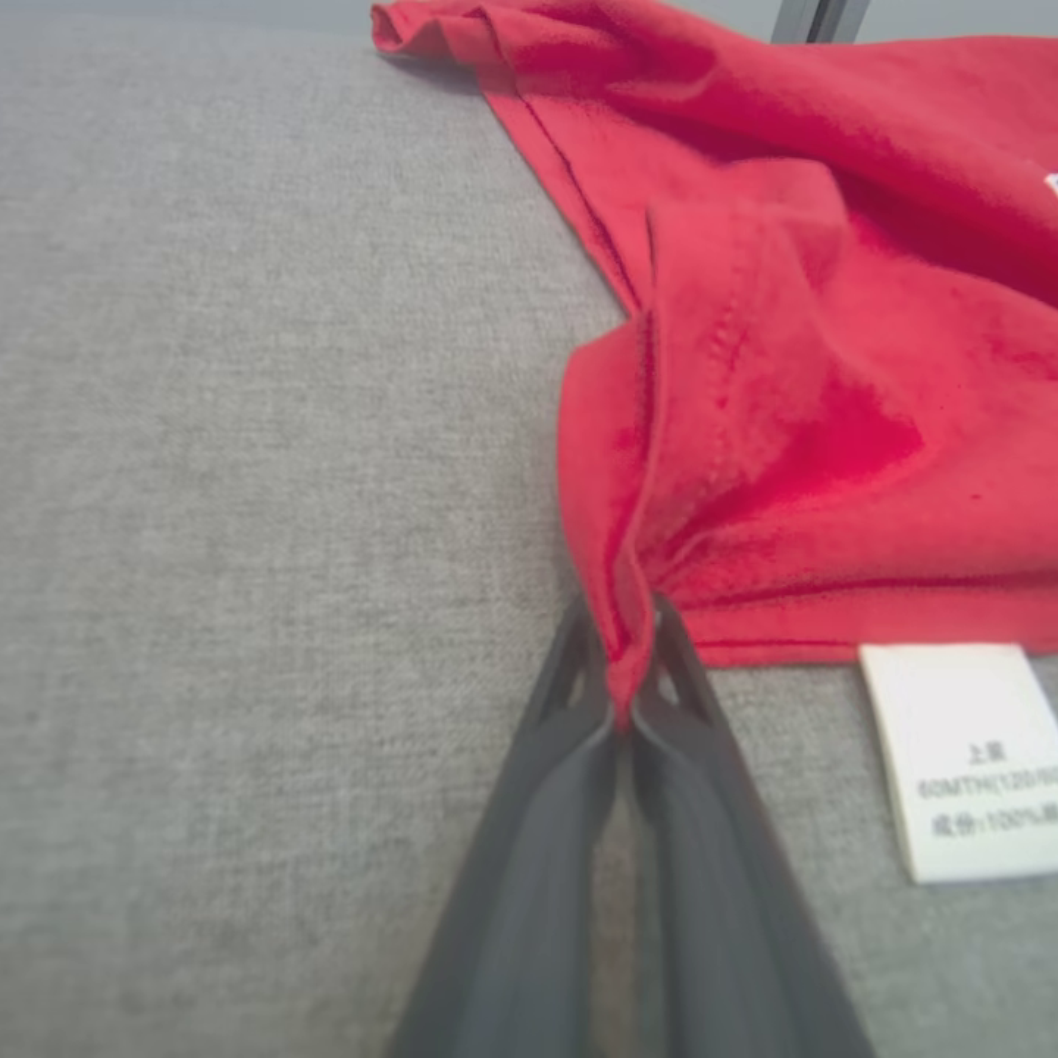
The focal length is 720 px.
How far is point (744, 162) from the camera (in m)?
0.183
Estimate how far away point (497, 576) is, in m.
0.103
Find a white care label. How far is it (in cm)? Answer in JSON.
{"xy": [977, 758], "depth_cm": 9.7}
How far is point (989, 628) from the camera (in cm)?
11.1
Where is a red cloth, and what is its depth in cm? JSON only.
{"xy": [970, 413], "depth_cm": 13.6}
